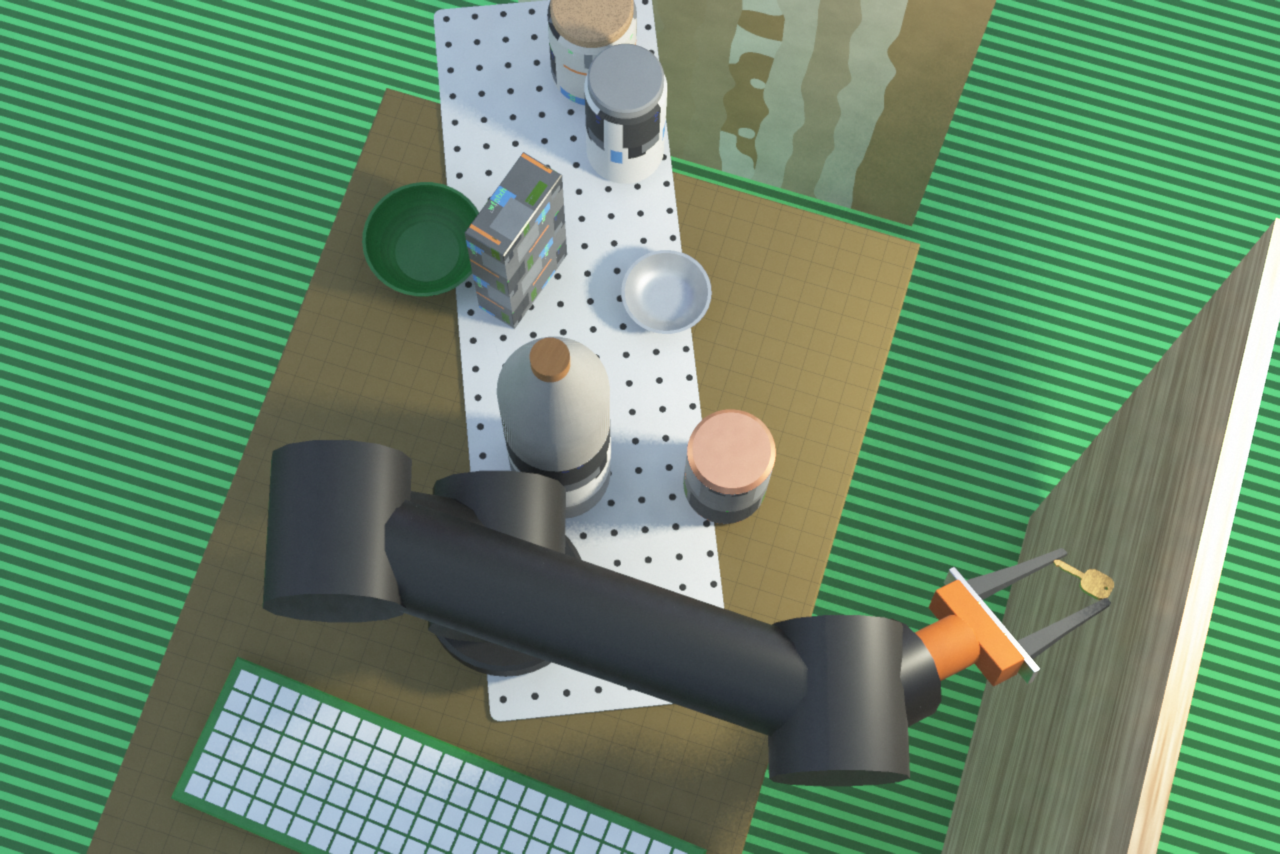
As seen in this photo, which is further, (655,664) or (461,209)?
(461,209)

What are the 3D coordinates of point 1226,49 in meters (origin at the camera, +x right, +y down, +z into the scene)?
(0.820, -0.528, 2.692)

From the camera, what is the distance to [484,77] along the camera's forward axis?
1829 millimetres

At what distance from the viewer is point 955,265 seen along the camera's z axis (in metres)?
2.591

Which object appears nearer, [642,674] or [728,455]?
[642,674]

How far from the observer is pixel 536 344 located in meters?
1.422

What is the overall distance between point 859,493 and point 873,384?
76.4cm

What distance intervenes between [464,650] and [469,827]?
14.7cm

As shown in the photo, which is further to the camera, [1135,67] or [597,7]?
[1135,67]

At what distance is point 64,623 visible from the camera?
7.985 feet

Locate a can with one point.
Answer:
(728, 466)

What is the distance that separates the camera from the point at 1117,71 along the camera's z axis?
8.791 ft

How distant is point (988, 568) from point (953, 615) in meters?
0.952

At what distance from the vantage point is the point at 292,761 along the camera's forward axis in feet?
5.338

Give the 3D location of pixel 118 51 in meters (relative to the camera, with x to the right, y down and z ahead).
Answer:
(-0.724, -0.521, 2.670)

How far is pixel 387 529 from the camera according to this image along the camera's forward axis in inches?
56.14

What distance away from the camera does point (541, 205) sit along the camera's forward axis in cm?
160.3

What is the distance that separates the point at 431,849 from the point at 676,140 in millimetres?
1245

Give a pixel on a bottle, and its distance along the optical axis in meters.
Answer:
(558,417), 1.461 meters
